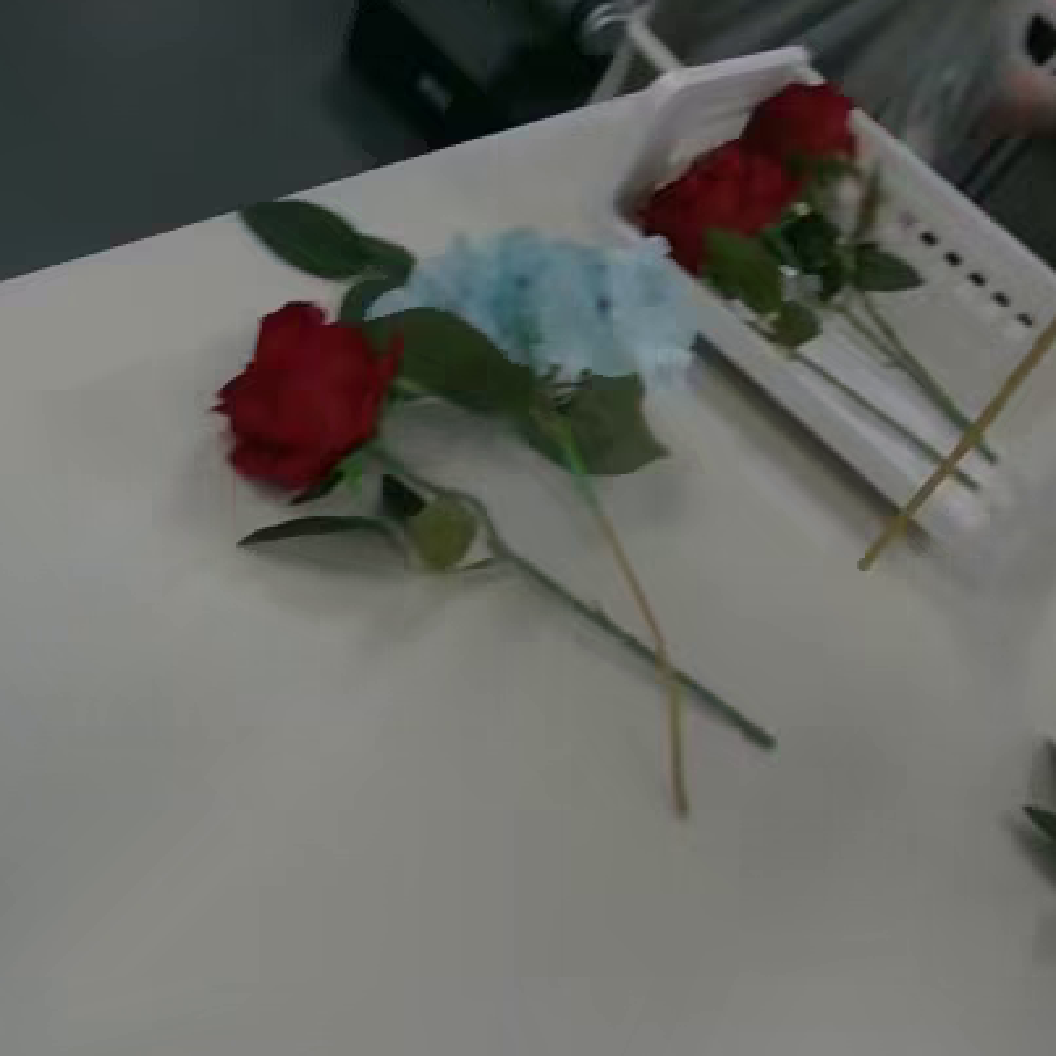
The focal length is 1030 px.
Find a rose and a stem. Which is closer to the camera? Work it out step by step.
Rose: at (305, 394), depth ~ 42.7 cm
Stem: at (496, 541), depth ~ 50.9 cm
Depths: 42.7 < 50.9
Closer: rose
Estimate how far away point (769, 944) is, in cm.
44.5
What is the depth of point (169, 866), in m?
0.353
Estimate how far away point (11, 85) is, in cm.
173.9
